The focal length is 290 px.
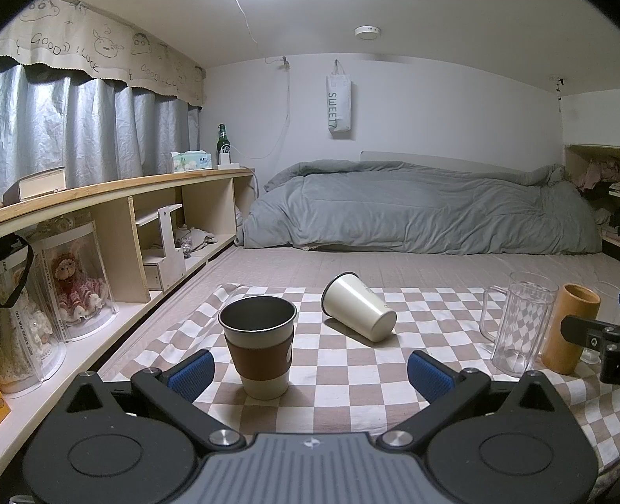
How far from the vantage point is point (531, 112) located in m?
1.259

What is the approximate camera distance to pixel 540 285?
304mm

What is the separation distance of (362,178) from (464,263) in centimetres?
60.4

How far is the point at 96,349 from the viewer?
0.407 metres

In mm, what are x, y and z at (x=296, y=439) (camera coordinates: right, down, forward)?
(-3, 42, 56)

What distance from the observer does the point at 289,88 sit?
138.9 centimetres

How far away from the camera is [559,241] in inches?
40.74

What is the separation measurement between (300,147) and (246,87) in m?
0.472

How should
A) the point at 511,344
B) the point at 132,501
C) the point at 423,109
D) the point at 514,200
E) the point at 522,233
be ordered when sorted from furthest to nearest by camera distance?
the point at 423,109 → the point at 514,200 → the point at 522,233 → the point at 511,344 → the point at 132,501

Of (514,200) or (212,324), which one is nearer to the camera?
(212,324)

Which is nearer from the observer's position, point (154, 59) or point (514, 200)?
point (154, 59)

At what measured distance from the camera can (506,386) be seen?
0.256 ft

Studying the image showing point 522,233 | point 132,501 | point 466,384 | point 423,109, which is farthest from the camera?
point 423,109

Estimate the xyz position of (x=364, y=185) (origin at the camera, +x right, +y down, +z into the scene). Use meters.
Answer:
(0.242, -0.299, 1.267)

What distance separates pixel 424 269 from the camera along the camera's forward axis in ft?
3.083

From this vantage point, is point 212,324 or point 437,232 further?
point 437,232

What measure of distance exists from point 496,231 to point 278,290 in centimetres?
104.6

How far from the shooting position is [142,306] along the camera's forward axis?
576 millimetres

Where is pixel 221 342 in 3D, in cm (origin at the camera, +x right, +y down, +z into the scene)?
(-13.8, 13.9, 42.5)

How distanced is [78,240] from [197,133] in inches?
46.90

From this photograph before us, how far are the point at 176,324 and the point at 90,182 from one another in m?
0.607

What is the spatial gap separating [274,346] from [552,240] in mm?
1433

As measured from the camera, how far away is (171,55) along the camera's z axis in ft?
3.364
